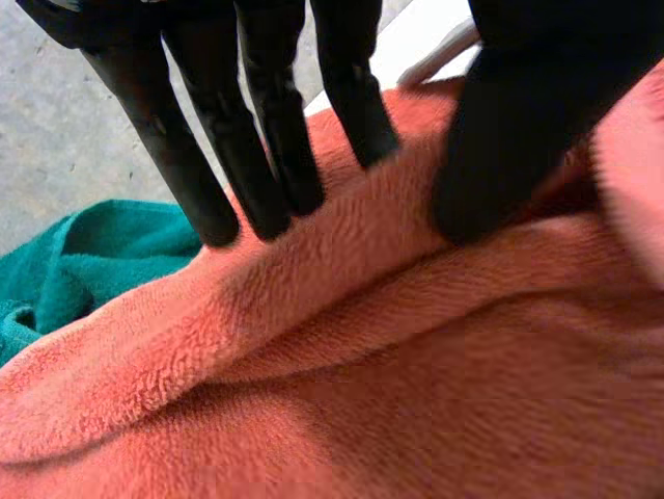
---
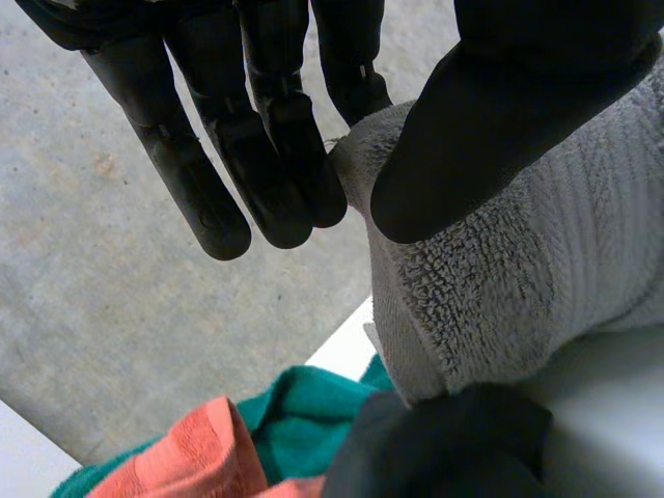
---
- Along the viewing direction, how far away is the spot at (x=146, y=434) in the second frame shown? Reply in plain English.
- The z-distance from the camera to the spot at (x=146, y=434) in the second frame shown is 59.2 cm.
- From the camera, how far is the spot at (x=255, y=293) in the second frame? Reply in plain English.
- The z-distance from the camera to the spot at (x=255, y=293) in the second frame is 61.7 cm.
